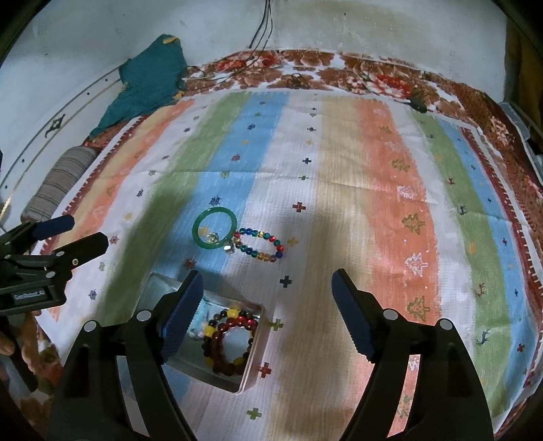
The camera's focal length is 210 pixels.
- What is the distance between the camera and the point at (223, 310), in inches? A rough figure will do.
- ~9 inches
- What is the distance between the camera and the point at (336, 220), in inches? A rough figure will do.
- ~12 inches
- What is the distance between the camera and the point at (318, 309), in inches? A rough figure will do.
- ~9 inches
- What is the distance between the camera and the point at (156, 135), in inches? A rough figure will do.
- ~20 inches
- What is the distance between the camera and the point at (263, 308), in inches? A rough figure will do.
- ~7 inches
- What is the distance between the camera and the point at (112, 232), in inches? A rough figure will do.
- ~13 inches
